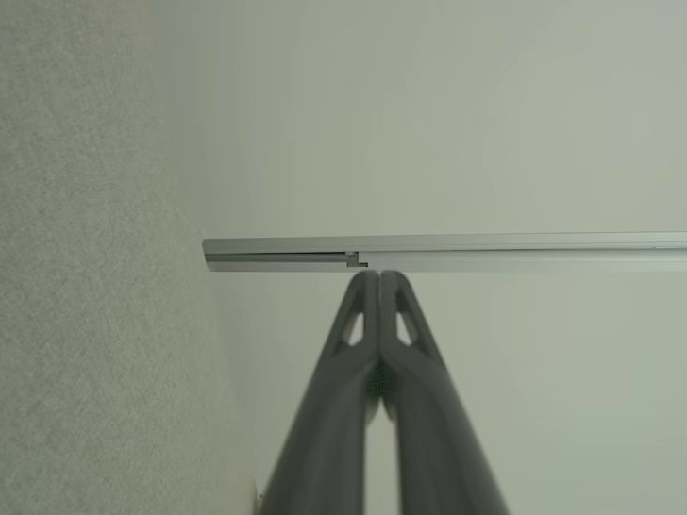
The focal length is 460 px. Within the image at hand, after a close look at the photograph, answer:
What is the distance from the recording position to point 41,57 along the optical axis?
0.230m

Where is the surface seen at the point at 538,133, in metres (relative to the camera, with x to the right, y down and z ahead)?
(0.286, -0.184, 0.647)

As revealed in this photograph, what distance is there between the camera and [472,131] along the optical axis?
2.145 ft

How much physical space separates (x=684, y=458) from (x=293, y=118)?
41.18 inches

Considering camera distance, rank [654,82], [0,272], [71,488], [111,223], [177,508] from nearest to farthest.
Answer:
1. [0,272]
2. [71,488]
3. [111,223]
4. [177,508]
5. [654,82]

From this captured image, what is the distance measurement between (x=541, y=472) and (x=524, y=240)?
55.8cm

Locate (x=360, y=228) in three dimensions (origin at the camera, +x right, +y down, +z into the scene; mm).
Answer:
(30, -48, 737)

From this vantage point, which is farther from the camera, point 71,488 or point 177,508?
point 177,508

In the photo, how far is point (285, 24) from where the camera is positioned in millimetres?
615

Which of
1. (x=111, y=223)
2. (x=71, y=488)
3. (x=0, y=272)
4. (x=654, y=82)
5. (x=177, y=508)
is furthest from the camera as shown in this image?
(x=654, y=82)

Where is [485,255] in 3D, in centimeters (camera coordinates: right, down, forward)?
(23.5, -0.6, 73.9)

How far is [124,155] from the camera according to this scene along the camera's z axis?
300 millimetres

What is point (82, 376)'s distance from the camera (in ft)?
0.828

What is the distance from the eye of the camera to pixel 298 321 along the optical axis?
82.8 centimetres

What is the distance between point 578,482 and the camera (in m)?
0.960

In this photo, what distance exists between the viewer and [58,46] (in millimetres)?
242

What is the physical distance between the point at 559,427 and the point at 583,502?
25.2 centimetres

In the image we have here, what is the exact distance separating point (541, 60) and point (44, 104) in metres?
0.593

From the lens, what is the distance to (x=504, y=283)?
763 mm

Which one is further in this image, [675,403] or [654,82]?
[675,403]

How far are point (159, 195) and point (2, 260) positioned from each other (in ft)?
0.487

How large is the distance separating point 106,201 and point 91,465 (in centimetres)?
14.5

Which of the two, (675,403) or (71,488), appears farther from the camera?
(675,403)
